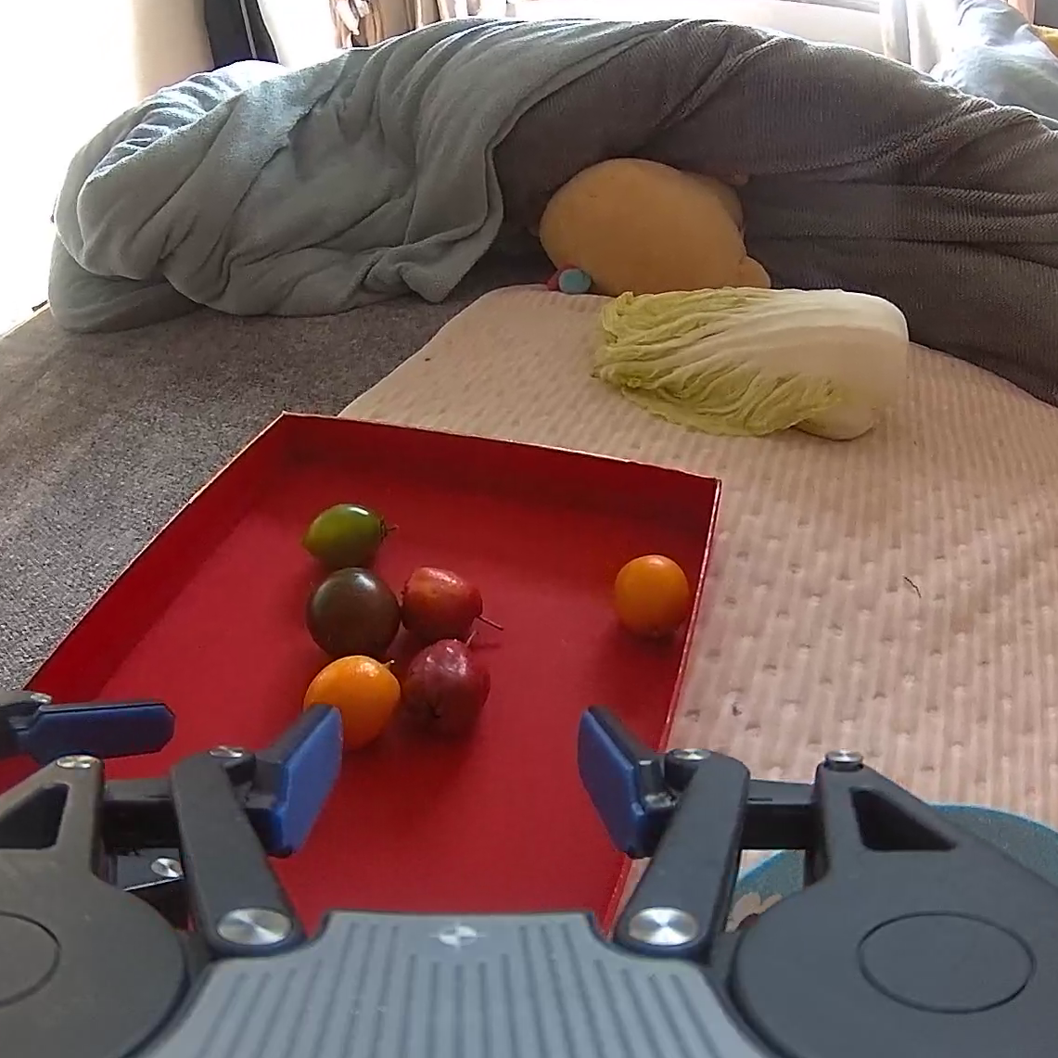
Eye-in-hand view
Input: Splitting the photo down the middle, which half would be wrong to throw away if the green fruit located at (345, 535) is needed, right or left?
Output: left
Input: Suppose the picture is shown in a mirror. Does the green fruit located at (345, 535) then appear on the left?
Output: no
